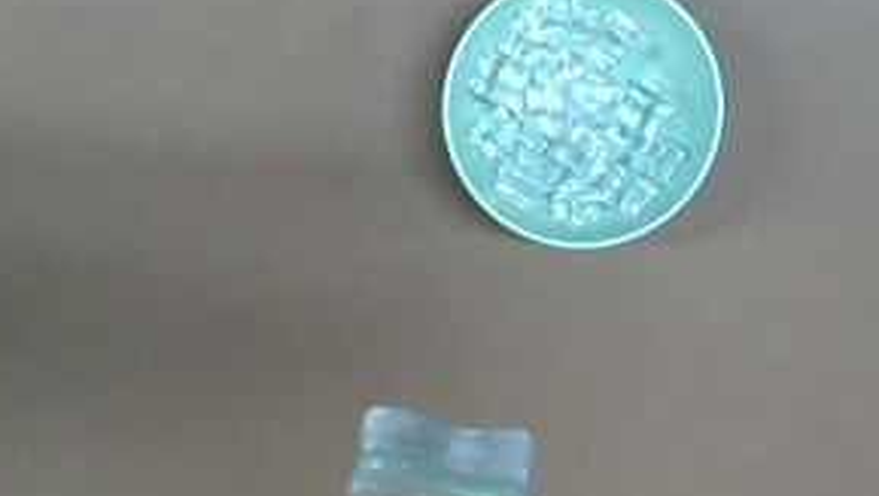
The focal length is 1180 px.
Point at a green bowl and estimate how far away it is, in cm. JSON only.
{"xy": [670, 56], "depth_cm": 58.9}
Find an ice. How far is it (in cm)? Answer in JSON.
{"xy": [442, 494], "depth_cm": 15.7}
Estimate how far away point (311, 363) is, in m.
0.637
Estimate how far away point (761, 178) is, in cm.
62.0
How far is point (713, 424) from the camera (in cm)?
64.2
